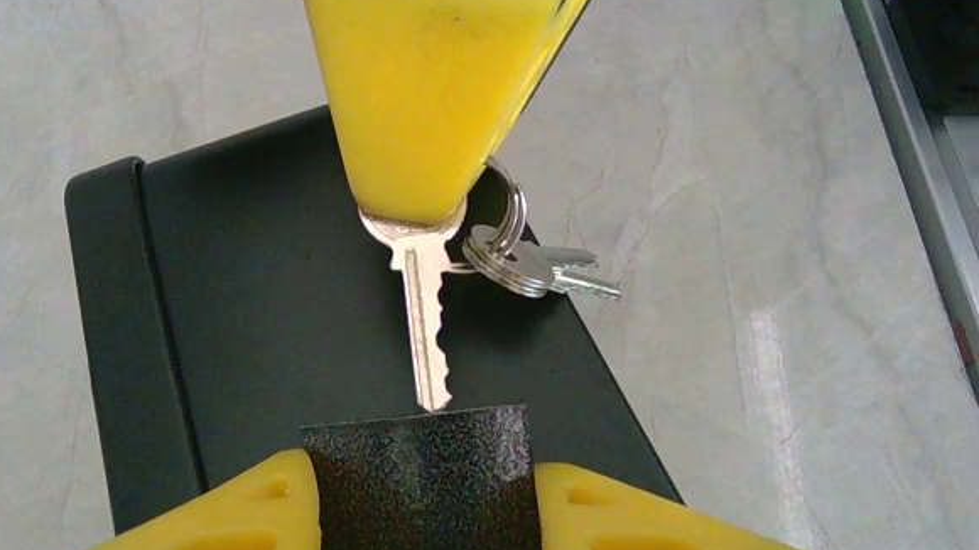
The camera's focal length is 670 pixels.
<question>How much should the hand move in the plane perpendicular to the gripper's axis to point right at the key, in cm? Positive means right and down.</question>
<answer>(-0.1, -2.0)</answer>
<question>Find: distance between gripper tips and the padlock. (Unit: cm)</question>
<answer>1.0</answer>
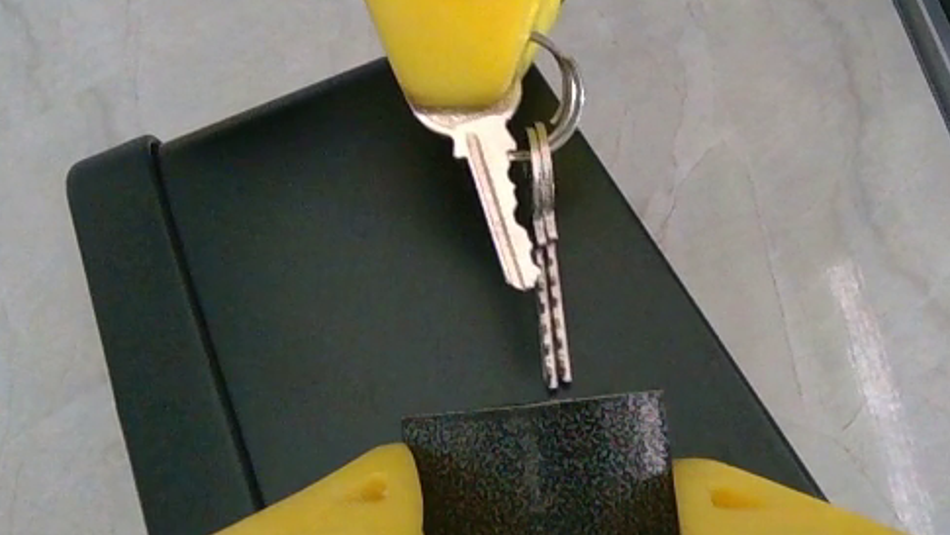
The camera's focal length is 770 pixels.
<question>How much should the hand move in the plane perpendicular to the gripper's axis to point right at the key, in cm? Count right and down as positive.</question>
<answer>(-0.7, -2.5)</answer>
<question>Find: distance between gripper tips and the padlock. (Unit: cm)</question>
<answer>0.9</answer>
